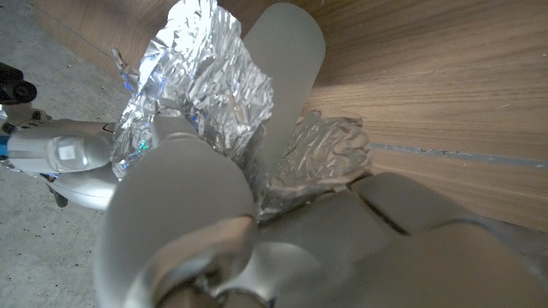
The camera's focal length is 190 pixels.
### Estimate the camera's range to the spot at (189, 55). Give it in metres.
0.104 m

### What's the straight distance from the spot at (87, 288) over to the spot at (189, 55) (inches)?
39.1 in

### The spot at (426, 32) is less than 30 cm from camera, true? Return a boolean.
true

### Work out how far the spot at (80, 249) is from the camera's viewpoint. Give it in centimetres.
67.2 cm

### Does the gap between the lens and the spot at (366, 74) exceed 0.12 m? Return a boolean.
true

